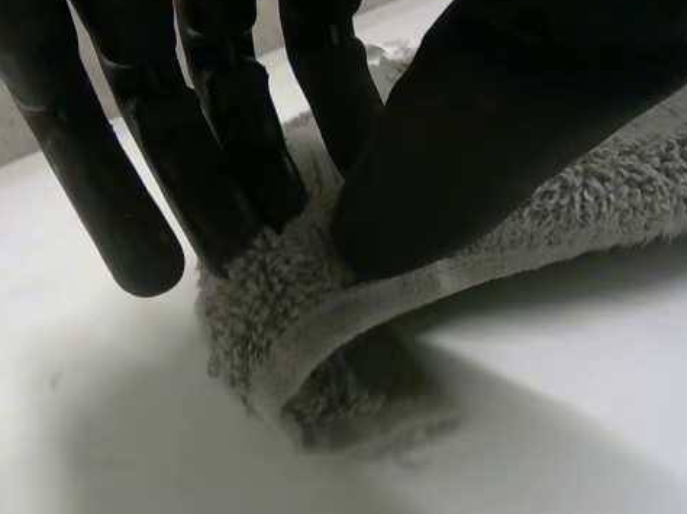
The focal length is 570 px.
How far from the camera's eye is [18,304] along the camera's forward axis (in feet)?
1.29

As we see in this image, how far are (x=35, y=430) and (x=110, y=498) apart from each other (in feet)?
0.23

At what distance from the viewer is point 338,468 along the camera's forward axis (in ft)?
0.89

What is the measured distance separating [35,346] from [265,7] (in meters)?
0.56

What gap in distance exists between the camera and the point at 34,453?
0.28 metres

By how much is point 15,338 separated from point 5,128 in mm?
319

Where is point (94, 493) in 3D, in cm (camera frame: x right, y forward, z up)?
(-12.2, 26.5, -11.6)

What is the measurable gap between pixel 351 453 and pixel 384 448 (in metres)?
0.02

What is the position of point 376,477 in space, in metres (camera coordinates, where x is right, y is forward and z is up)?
(0.015, 0.265, -0.104)

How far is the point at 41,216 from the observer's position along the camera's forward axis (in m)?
0.49

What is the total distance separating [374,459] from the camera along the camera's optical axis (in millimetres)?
272

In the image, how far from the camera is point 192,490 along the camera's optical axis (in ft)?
0.87

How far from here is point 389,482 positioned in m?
0.26

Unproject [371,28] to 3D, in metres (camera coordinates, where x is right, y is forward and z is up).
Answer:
(0.036, 0.776, 0.305)

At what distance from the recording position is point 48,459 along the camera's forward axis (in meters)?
0.28

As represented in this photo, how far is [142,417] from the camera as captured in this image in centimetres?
30.2
